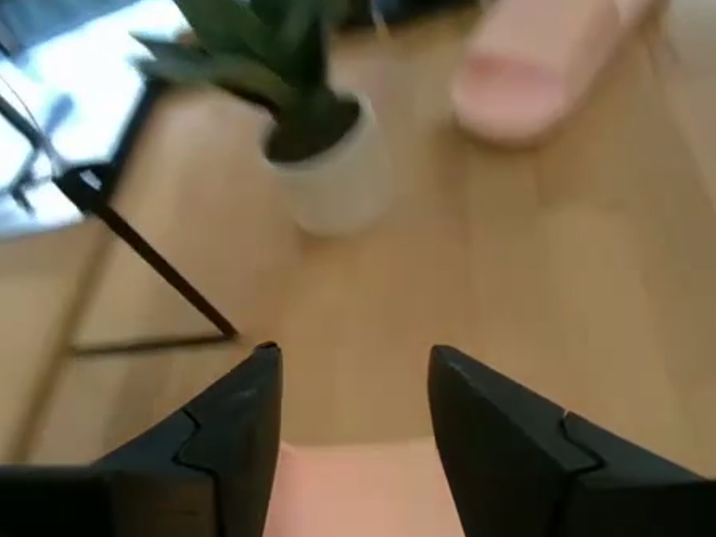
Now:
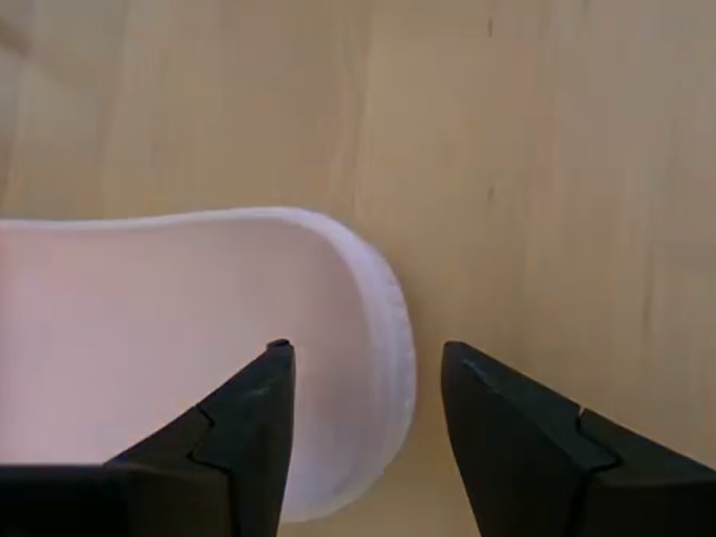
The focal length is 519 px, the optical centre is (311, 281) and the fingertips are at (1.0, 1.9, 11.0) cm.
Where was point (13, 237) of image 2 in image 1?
[304, 458]
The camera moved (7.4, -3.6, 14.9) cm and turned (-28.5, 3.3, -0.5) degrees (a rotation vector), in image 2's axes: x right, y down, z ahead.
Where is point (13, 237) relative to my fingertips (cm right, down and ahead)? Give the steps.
Match in image 1: (304, 458)
Lens distortion: small
With the camera's turn undone = (304, 458) rotated by (28.5, -3.3, 0.5) degrees = (274, 192)
Disparity in x = 274 - 13 = 261 px
Pixels from centre = 274 - 311 = -37 px
Depth = (focal length * move right - pixels from centre * move ahead) / disparity = (519 * 7.4 - (-37) * 14.9) / 261 = (3840.6 - (-551.3)) / 261 = 4391.9 / 261 = 16.8 cm
Right of the camera = (x - centre x) * depth / focal length = (13 - 311) * 16.8 / 519 = -9.6 cm
Down from the camera = (y - centre y) * depth / focal length = (237 - 281) * 16.8 / 519 = -1.4 cm
From the fingertips = (right, down, depth) - fingertips = (-9.6, -1.4, 16.8) - (1.0, 1.9, 11.0) = (-10.6, -3.3, 5.8) cm
Would closing now pinch that exact spot? no
